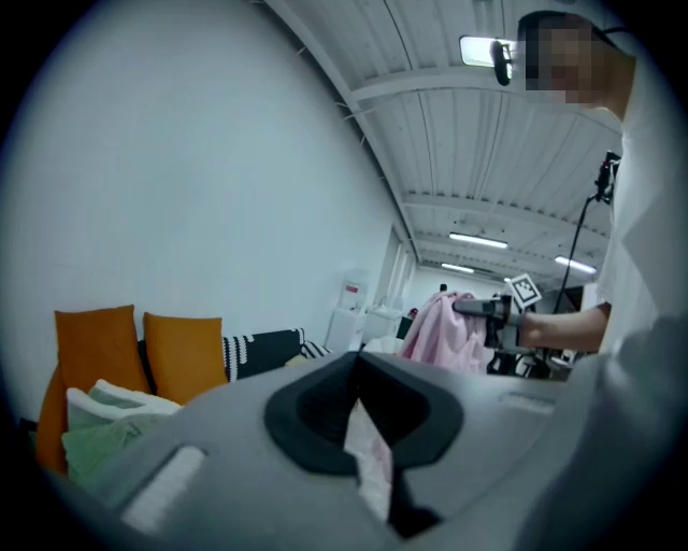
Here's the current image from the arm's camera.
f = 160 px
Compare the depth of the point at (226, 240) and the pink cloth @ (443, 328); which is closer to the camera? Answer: The pink cloth @ (443, 328), I think.
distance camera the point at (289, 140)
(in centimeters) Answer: 101.3 cm, roughly.
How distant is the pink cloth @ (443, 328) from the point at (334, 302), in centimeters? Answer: I get 177.5 cm.
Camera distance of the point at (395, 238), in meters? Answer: Around 4.058 m.
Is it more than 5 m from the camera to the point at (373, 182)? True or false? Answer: False
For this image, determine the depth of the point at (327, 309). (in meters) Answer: Looks like 1.893 m.
